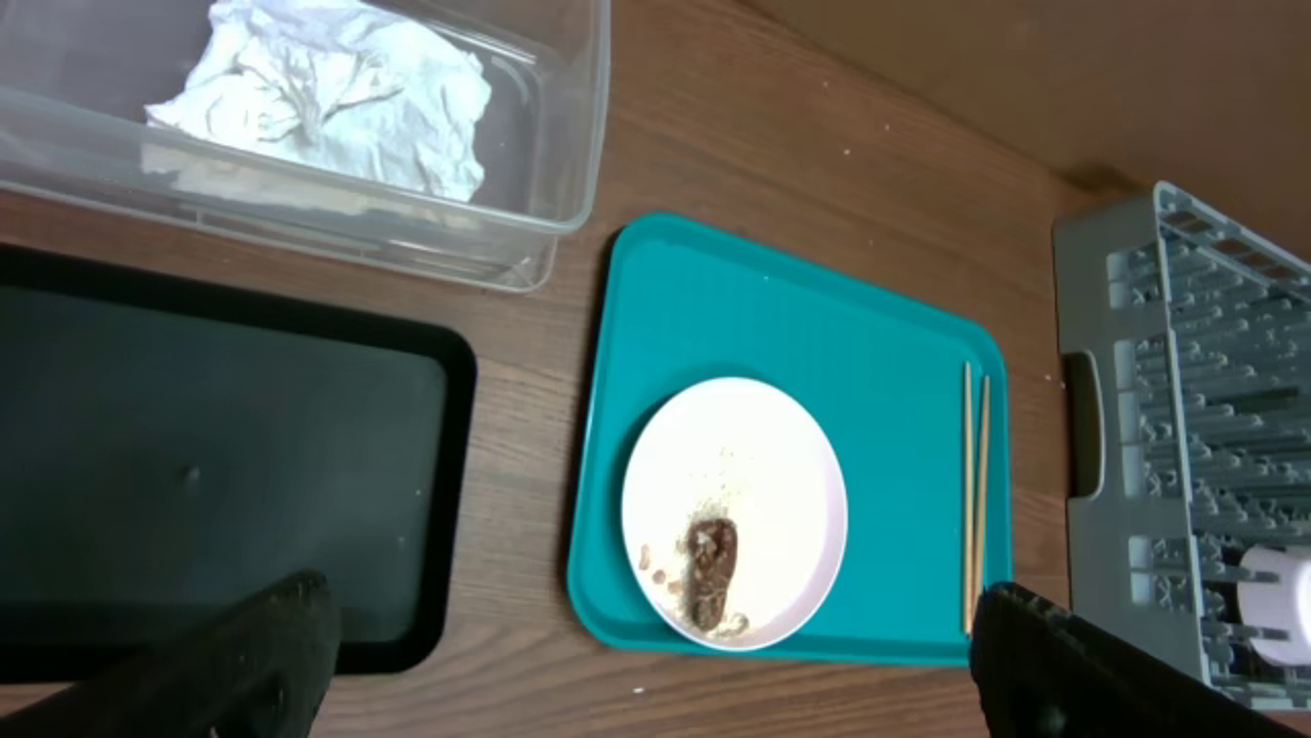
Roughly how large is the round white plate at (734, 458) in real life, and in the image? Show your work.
Actual size ≈ 18.6 cm
Edge pixels: (717, 379), (751, 649)
Size in pixels = √((751 − 717)² + (649 − 379)²) = 272 px
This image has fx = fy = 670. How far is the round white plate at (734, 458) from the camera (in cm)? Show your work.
Depth = focal length × actual size / size in pixels = 670 × 18.6 / 272 = 45.8 cm
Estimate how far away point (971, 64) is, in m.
0.63
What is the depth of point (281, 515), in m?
0.36
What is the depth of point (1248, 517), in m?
0.67
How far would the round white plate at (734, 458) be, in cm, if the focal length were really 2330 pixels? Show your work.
Depth = focal length × actual size / size in pixels = 2330 × 18.6 / 272 = 159.3 cm
